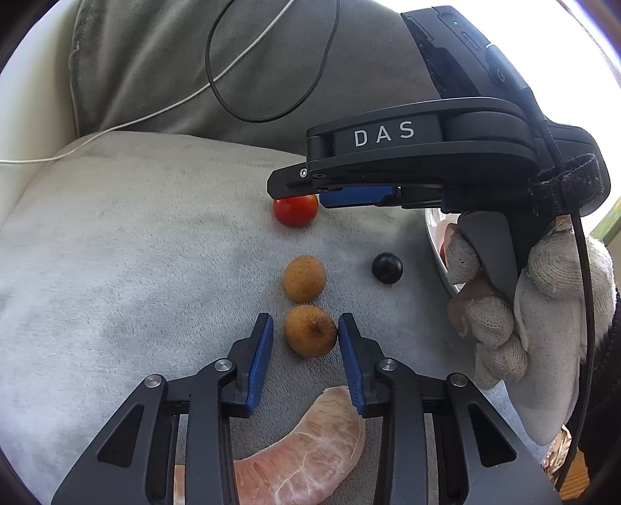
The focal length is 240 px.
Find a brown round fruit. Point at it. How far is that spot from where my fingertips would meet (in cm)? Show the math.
Where the fingertips would meet: pixel (305, 320), depth ≈ 13.1 cm
Brown round fruit: pixel (309, 326), depth ≈ 11.1 cm
Forward = object depth − fingertip depth = 11.1 − 13.1 = -2.0 cm
Right of the fingertips ≈ 0.2 cm
Down from the fingertips ≈ -0.2 cm
Distance = √(forward² + right² + down²) = √((-2.0)² + 0.2² + (-0.2)²) = 2.0 cm
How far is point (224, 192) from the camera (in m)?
0.167
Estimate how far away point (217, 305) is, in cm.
12.0
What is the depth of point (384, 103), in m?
0.208
